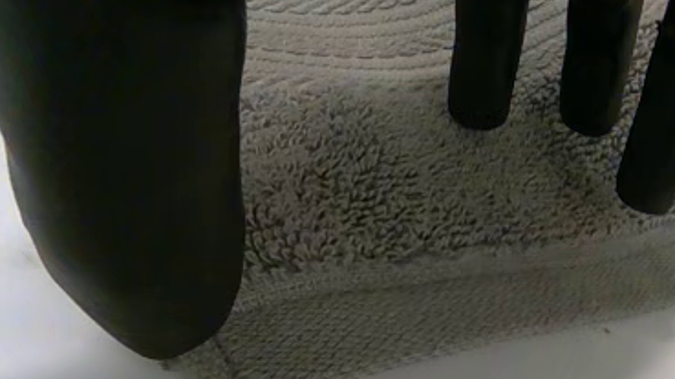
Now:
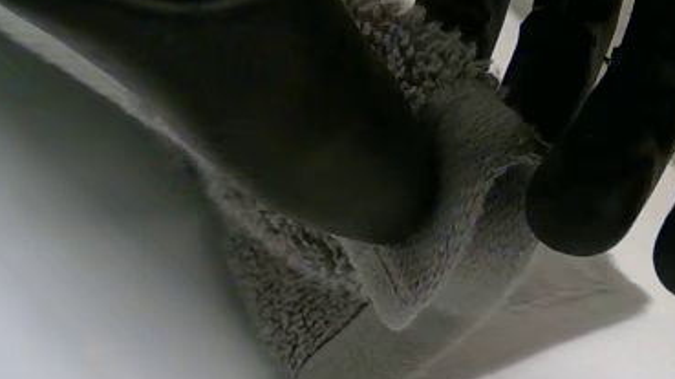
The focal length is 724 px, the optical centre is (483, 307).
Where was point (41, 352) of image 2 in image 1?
out of view
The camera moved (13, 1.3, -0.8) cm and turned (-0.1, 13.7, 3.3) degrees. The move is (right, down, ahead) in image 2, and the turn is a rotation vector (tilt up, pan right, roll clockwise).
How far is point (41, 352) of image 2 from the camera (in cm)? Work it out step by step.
In image 1: out of view, so can't triangulate
Depth by eye ≈ 17.7 cm
